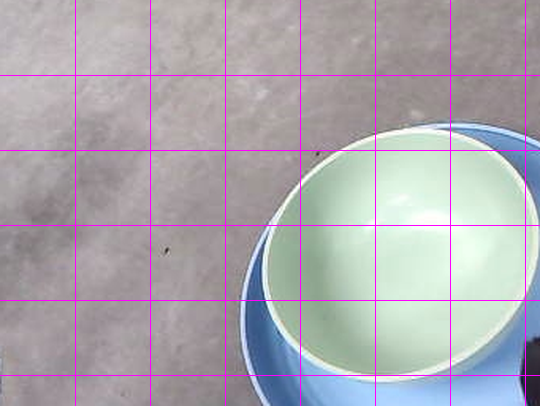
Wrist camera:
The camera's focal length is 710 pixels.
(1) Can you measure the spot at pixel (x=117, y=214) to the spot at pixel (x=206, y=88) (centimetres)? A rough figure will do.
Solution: Approximately 12cm.
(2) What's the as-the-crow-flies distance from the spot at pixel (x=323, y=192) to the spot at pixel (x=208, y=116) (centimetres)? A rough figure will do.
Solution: ~17cm
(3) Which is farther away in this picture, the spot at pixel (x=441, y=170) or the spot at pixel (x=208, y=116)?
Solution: The spot at pixel (x=208, y=116) is more distant.
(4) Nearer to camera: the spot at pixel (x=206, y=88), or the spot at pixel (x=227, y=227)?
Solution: Closer: the spot at pixel (x=227, y=227)
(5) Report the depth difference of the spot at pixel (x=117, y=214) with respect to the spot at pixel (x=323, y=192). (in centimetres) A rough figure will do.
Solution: 12cm farther.
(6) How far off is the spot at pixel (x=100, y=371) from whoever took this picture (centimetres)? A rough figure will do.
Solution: The depth is 45cm.
